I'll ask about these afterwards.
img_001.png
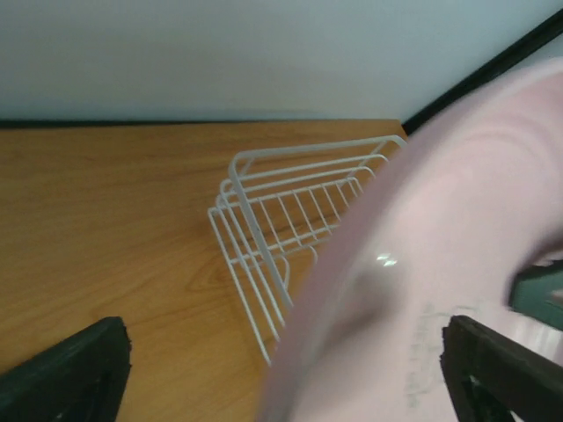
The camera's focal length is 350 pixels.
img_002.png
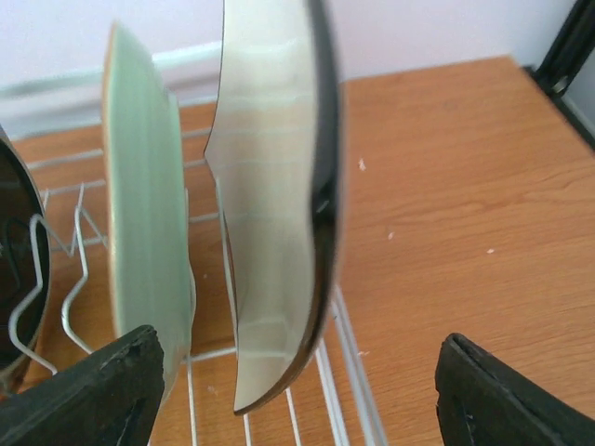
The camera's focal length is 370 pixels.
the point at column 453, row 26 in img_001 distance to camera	487 mm
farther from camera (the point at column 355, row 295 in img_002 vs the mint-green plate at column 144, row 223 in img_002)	The point at column 355, row 295 in img_002
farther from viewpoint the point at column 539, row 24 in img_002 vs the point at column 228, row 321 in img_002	The point at column 539, row 24 in img_002
